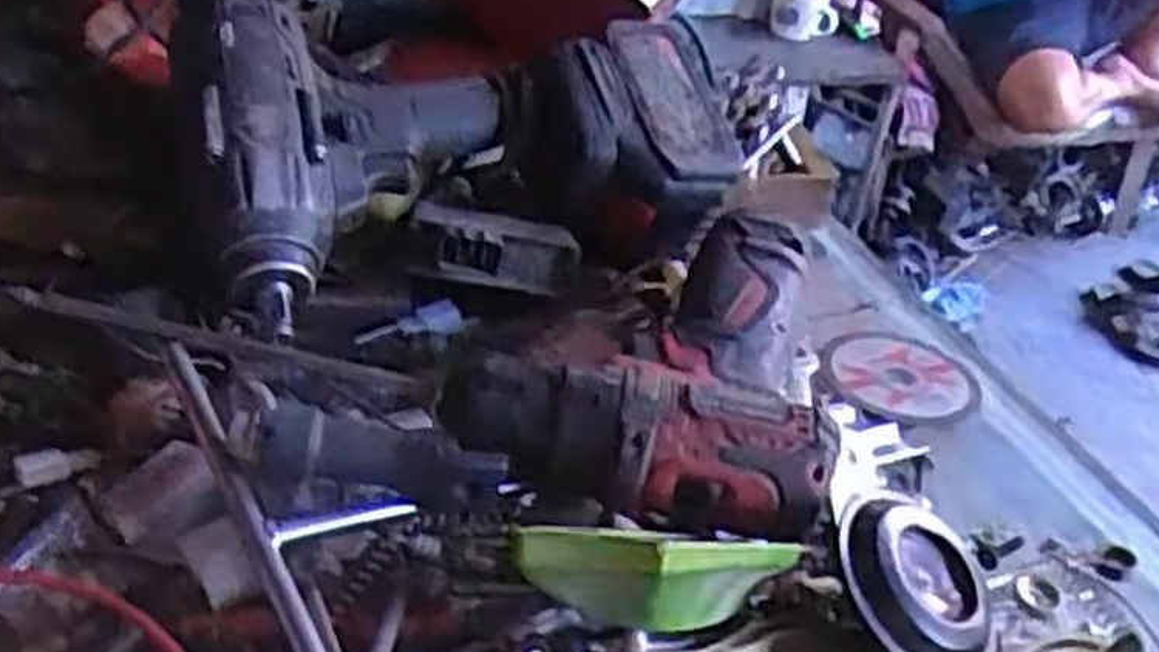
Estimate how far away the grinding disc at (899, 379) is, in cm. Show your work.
Edges: (818, 354), (981, 402)
True size ~ 8.5 cm
Size in the image = sqrt((981 - 818)**2 + (402 - 354)**2) = 170 px
Focal length ~ 1230 px
Distance from the camera = focal length * true size / size in the image = 1230 * 8.5 / 170 = 61.5 cm
